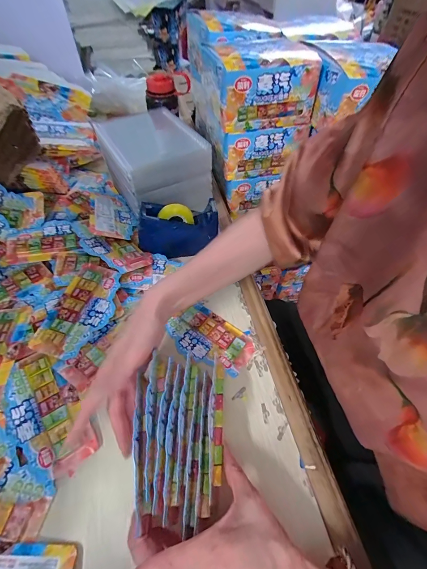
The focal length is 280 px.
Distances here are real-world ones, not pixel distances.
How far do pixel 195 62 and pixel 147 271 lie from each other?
54.1 cm

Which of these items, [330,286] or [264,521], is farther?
[330,286]

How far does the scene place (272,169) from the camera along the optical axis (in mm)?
536

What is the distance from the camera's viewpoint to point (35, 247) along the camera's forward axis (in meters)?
0.44

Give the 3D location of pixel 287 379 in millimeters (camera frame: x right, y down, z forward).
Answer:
(93, 119, 350)

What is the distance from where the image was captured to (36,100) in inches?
24.50

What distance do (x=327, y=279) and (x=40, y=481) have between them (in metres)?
0.37

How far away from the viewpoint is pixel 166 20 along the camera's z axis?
5.360ft

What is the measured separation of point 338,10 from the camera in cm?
193.3

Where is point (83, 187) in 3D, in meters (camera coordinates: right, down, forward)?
(-0.266, -0.198, 0.571)

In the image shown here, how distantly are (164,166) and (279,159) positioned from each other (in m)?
0.22

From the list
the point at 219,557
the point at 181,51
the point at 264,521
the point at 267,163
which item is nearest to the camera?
the point at 219,557

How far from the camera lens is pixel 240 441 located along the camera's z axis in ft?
1.07

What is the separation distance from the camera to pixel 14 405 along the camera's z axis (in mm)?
329

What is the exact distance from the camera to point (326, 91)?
0.44 m

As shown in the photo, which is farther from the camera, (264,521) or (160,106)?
(160,106)

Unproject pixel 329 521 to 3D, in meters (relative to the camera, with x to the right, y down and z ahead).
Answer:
(0.116, 0.239, 0.280)

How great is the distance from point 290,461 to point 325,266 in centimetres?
22.2

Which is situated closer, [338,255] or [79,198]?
[338,255]

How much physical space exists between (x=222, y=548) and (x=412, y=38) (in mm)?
396

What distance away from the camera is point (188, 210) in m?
0.45

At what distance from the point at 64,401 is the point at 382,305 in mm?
352

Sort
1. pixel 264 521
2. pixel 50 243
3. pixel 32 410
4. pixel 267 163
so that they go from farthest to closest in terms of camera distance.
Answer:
pixel 267 163
pixel 50 243
pixel 32 410
pixel 264 521
